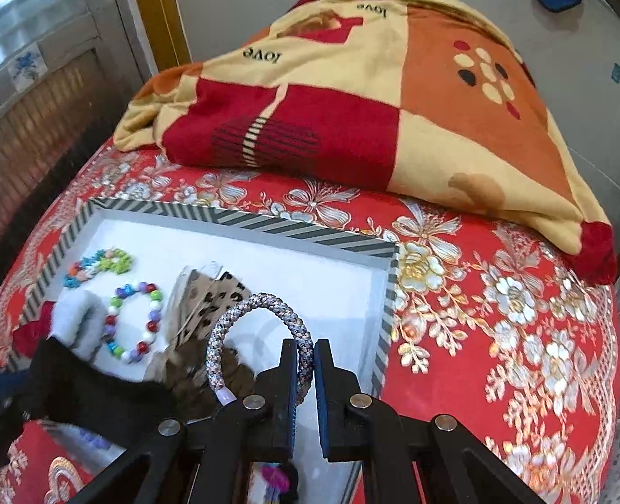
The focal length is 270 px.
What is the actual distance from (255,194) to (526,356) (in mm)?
298

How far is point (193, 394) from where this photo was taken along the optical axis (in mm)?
143

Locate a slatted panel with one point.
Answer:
(30, 96)

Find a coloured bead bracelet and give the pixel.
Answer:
[133, 323]

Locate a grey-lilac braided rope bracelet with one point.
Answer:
(250,305)

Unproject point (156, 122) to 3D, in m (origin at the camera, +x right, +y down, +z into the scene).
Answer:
(-0.206, -0.184, 0.305)

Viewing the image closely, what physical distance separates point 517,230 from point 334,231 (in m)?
0.220

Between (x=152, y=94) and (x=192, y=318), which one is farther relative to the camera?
(x=152, y=94)

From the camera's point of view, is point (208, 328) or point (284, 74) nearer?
point (208, 328)

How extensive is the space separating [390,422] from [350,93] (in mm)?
291

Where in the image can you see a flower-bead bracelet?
(97, 267)

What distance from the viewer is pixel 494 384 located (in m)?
0.159

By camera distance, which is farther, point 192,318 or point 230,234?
point 230,234

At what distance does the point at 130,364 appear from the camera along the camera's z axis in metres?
0.170

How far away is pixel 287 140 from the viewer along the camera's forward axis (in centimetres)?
24.7

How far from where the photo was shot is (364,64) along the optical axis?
0.264 metres

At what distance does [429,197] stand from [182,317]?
0.232 metres

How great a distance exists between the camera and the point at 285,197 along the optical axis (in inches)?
10.39

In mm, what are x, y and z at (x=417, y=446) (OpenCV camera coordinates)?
(32, 54, 59)

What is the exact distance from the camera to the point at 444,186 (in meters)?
0.226

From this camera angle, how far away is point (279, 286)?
8.19 inches
